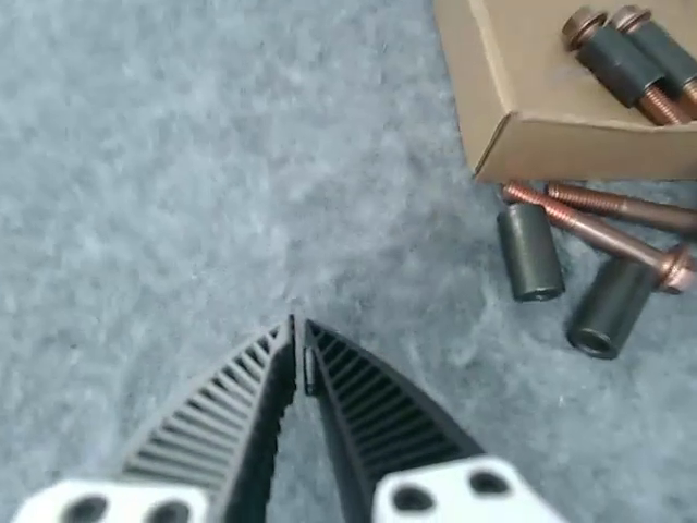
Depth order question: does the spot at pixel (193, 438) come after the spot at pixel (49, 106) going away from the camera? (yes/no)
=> no
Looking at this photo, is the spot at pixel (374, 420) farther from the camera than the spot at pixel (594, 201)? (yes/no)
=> no
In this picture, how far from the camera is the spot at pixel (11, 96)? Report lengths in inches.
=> 7.1 inches
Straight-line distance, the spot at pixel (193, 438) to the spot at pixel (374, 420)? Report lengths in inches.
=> 1.3 inches
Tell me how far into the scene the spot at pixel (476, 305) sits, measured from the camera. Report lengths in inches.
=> 6.4 inches
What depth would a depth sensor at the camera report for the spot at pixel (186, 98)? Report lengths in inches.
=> 7.3 inches
